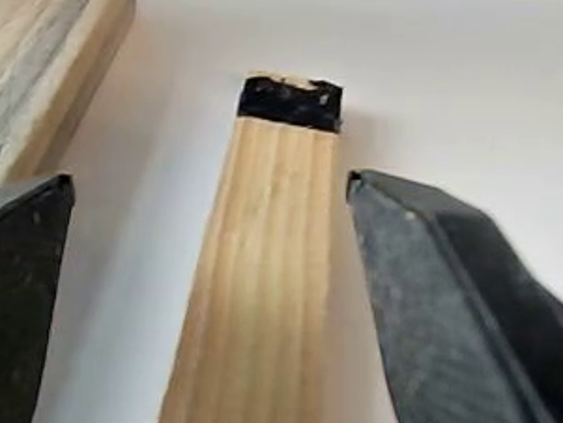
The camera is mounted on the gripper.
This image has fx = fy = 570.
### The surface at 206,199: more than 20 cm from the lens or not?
Nope

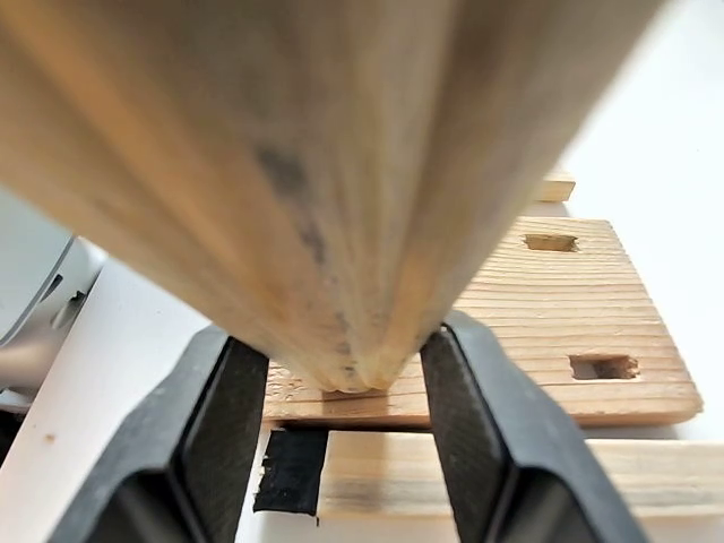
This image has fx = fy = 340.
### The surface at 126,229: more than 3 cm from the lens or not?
Yep

